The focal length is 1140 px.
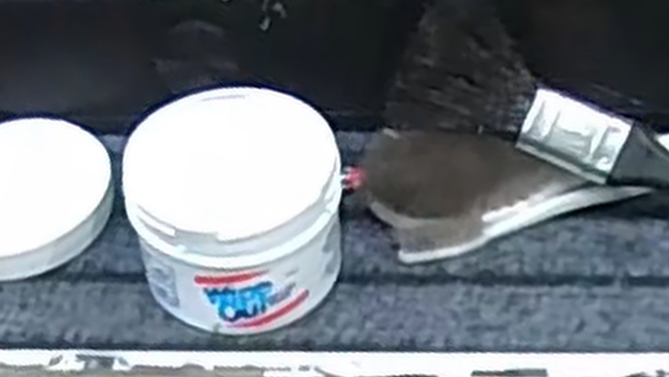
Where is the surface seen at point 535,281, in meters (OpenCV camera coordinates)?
(0.073, 0.034, 0.423)

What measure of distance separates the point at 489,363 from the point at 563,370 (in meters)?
0.02

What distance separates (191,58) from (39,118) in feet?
0.24

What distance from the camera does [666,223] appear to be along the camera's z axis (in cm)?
43.9

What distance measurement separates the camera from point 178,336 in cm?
41.4

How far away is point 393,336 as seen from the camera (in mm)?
407

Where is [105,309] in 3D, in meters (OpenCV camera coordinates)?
(-0.085, 0.045, 0.422)

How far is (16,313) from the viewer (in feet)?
1.39

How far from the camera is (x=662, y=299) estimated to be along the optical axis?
1.351 ft

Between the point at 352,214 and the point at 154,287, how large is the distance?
0.274 ft

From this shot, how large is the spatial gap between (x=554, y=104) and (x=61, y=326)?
19.9 centimetres

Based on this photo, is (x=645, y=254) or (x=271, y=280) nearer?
(x=271, y=280)

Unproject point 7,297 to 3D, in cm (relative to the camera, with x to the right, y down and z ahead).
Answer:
(-12.4, 4.2, 43.0)

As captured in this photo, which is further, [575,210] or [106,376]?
[575,210]

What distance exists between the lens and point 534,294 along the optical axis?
1.371 feet

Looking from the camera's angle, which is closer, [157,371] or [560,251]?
[157,371]

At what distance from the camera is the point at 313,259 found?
0.40 m

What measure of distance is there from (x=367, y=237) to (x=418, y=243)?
2.5cm

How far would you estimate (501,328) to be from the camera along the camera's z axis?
40.7 cm

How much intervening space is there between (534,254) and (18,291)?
7.71 inches

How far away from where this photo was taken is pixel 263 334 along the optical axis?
0.41 metres
